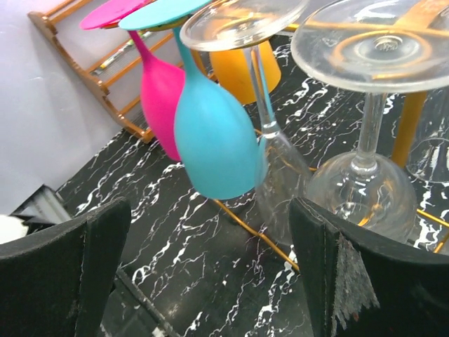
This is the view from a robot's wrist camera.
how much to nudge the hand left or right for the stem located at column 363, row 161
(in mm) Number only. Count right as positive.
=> 84
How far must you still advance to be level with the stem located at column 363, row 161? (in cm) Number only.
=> 1.6
